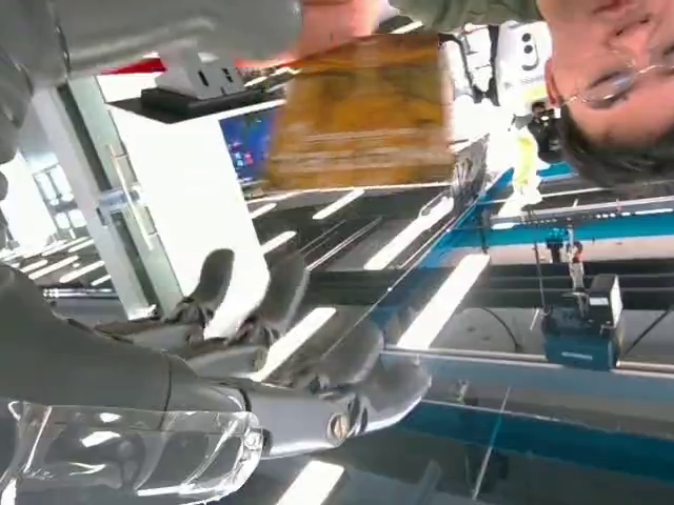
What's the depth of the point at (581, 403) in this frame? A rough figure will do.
235 cm
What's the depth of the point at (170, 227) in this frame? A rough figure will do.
332 cm
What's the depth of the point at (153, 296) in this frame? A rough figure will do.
372 cm
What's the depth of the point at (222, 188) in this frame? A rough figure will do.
376 cm
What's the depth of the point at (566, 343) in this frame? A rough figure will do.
204 cm
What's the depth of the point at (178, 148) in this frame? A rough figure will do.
341 cm
